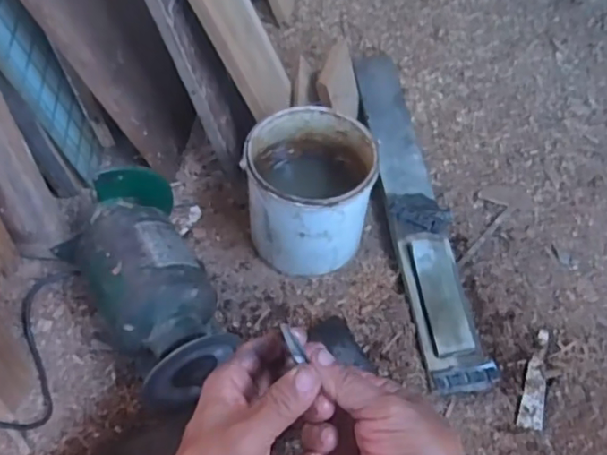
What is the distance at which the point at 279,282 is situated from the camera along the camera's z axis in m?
0.856

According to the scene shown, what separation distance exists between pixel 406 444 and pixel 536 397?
1.562ft

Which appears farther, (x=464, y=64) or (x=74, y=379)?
(x=464, y=64)

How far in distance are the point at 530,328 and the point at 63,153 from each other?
748mm

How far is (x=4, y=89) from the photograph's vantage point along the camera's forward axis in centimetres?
79.5

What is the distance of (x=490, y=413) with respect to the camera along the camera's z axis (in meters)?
0.736

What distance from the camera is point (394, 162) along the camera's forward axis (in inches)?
37.74

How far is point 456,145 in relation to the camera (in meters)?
1.035

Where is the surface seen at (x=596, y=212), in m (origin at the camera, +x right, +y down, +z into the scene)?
(0.479, -0.024, 0.944)

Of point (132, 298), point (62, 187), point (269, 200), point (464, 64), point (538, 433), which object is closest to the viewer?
point (132, 298)

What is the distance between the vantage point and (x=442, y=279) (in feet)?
2.644

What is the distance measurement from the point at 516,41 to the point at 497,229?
1.670 ft

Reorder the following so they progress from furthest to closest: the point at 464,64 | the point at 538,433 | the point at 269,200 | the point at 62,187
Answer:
the point at 464,64 → the point at 62,187 → the point at 269,200 → the point at 538,433

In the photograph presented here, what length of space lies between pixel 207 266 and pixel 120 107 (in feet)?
0.892

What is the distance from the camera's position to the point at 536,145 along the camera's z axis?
103.7cm

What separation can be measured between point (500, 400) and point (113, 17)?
0.765 metres

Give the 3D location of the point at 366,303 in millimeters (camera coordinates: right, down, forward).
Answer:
(91, 109, 832)

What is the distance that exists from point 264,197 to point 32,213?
1.089ft

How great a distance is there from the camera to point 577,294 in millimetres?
846

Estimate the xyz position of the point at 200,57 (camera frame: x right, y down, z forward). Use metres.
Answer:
(-0.148, -0.243, 0.827)

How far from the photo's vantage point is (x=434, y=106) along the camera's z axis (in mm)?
1086

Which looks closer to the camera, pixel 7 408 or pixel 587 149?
pixel 7 408

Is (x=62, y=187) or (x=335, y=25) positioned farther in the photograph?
(x=335, y=25)
